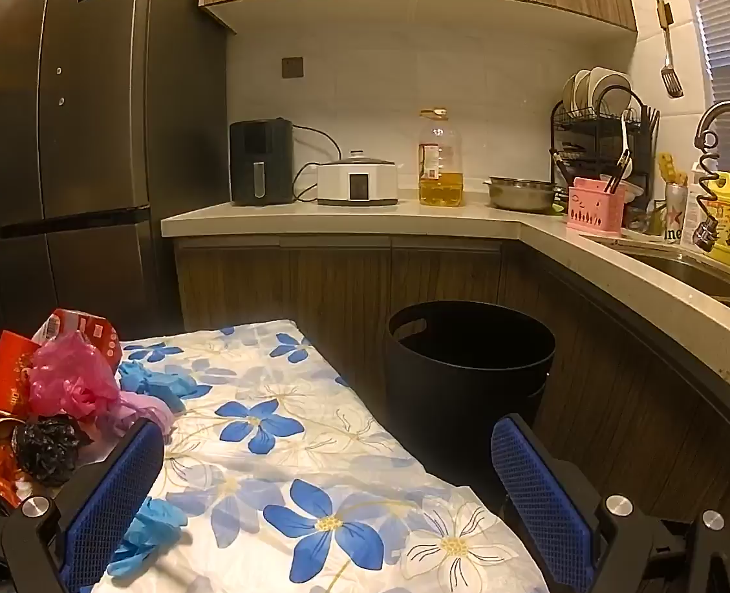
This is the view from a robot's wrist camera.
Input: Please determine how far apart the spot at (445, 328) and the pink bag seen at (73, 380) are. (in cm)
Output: 51.2
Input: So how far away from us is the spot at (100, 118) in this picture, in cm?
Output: 80.4
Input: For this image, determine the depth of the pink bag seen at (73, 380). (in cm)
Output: 30.5
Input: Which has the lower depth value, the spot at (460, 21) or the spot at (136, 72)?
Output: spot at (136, 72)
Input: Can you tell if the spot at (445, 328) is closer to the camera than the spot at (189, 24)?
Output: Yep.
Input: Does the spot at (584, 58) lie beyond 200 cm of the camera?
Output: Nope.
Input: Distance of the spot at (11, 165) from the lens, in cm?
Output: 83.8
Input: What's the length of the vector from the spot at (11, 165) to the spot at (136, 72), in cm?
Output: 55.1
